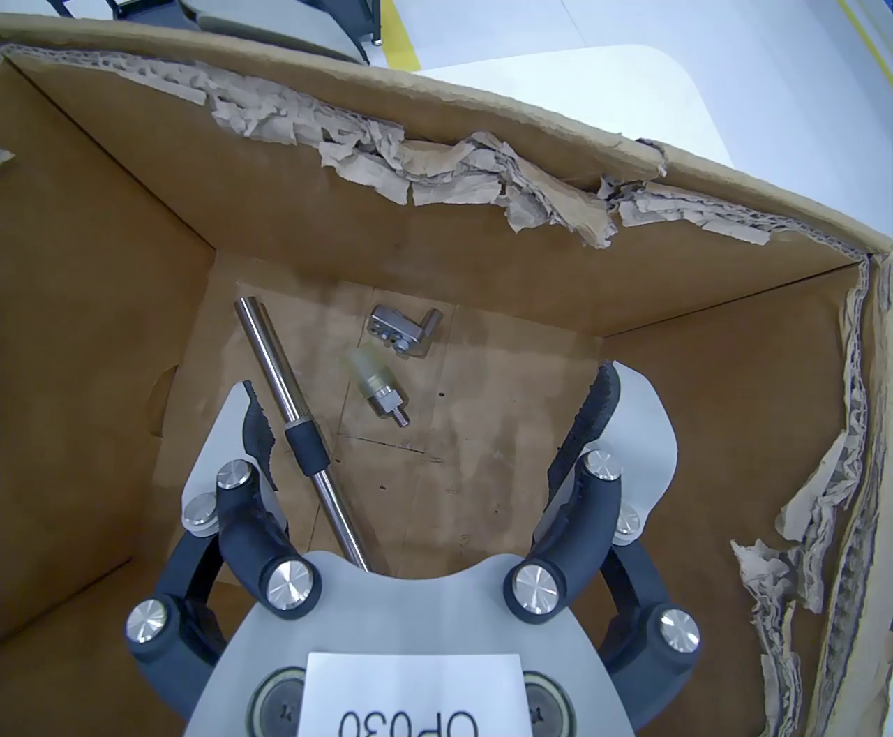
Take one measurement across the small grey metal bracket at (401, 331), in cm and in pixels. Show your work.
True size ≈ 4.4 cm
Opposite edges: (367, 328), (432, 334)
Size in pixels = √((432 − 367)² + (334 − 328)²) = 65 px
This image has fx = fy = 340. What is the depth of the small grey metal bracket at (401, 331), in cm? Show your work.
Depth = focal length × true size ÷ size in pixels = 340 × 4.4 ÷ 65 = 23.0 cm
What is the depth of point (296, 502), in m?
0.22
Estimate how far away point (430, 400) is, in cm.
23.3
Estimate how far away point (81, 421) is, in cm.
16.1
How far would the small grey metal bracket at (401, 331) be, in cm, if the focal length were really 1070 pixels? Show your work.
Depth = focal length × true size ÷ size in pixels = 1070 × 4.4 ÷ 65 = 72.4 cm
